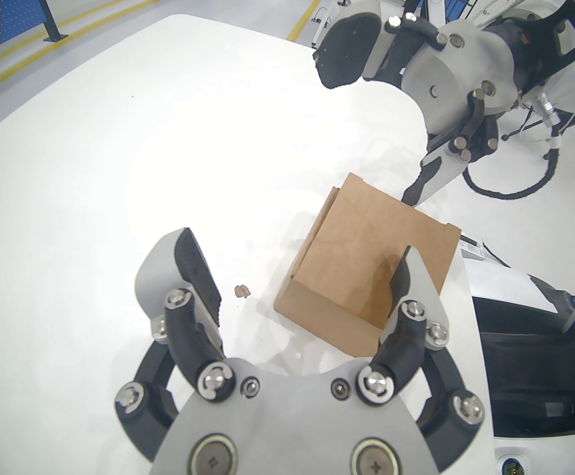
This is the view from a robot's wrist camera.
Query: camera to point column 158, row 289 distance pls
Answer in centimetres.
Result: approx. 7.9 centimetres
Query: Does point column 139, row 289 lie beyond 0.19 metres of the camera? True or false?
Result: false
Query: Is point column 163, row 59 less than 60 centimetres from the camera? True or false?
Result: true
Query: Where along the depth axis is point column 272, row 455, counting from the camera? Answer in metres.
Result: approx. 0.046 metres
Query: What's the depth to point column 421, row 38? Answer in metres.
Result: approx. 0.139 metres
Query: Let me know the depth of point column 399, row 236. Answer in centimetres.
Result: approx. 13.2 centimetres
